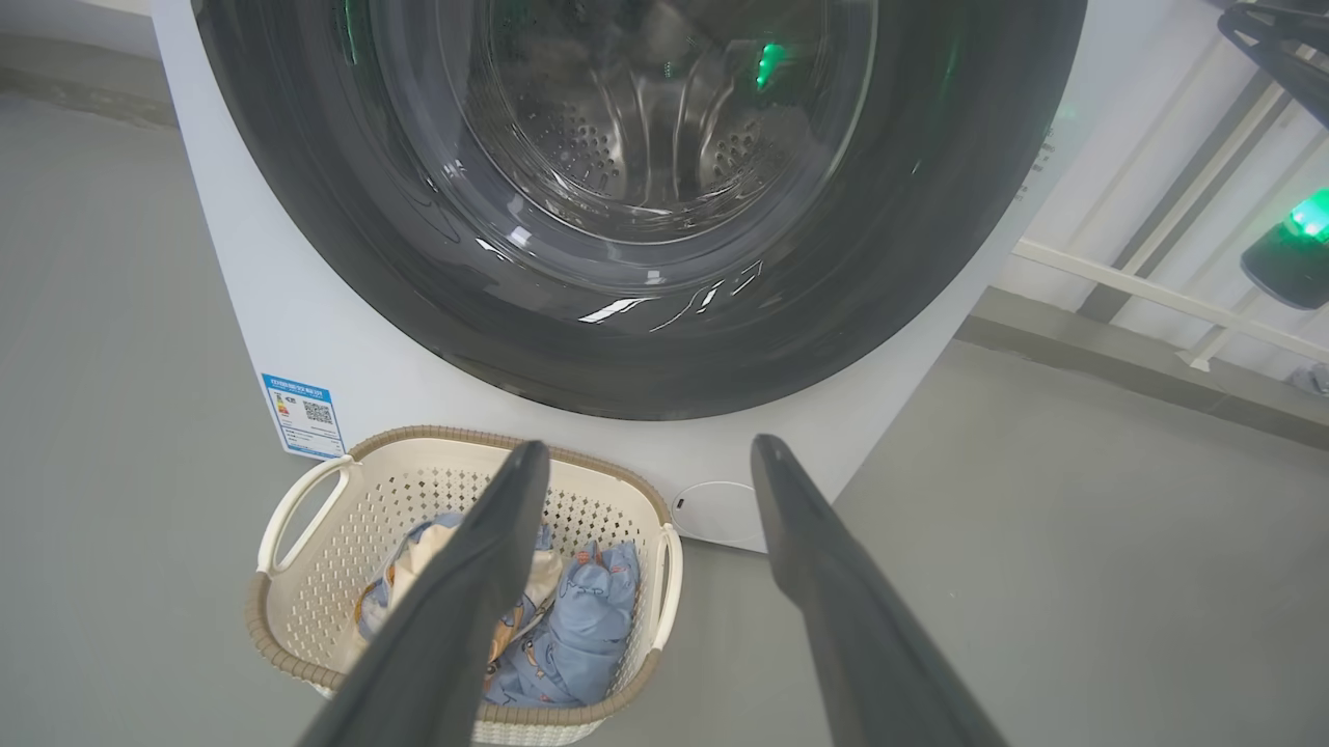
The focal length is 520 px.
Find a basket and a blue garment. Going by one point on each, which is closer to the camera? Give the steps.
Basket: pixel (417, 470), depth ≈ 49.0 cm
Blue garment: pixel (561, 662), depth ≈ 40.5 cm
Depths: 40.5 < 49.0
Closer to the camera: blue garment
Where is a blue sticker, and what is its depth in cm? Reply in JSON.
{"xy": [302, 403], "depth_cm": 49.5}
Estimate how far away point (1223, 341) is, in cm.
115.8
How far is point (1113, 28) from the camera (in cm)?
27.3
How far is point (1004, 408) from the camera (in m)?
1.020
